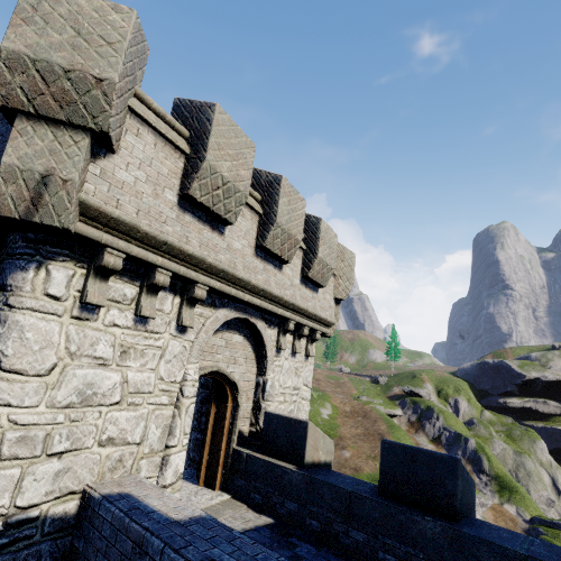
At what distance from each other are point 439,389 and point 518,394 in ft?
41.4

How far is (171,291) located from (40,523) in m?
3.86

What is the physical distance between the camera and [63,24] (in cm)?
449

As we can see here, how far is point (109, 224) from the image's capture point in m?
5.13

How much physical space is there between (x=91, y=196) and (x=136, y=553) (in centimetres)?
450

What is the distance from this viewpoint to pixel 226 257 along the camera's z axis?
7447mm

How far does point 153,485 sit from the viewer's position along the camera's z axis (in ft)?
18.3

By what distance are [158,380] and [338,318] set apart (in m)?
7.78

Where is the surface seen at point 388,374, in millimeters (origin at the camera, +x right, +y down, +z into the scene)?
(22824, 19927, 77142)

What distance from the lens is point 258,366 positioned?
9.82 metres

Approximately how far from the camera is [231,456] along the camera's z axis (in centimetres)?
870

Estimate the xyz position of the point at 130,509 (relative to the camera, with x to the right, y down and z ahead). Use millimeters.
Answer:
(-1970, 3007, 4618)

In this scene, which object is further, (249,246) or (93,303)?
(249,246)

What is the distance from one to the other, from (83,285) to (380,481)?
6229 mm

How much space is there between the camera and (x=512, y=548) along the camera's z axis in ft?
17.2

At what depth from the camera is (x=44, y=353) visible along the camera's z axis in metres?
4.73

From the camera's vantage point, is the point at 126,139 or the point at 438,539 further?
the point at 438,539

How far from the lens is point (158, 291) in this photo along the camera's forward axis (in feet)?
20.6

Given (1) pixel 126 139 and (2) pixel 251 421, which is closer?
(1) pixel 126 139

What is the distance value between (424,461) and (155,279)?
5.65 meters

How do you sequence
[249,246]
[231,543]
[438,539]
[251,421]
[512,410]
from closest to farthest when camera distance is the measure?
[231,543] < [438,539] < [249,246] < [251,421] < [512,410]

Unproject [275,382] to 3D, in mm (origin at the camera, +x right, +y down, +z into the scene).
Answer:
(-164, 2889, 10195)

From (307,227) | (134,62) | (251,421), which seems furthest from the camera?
(307,227)
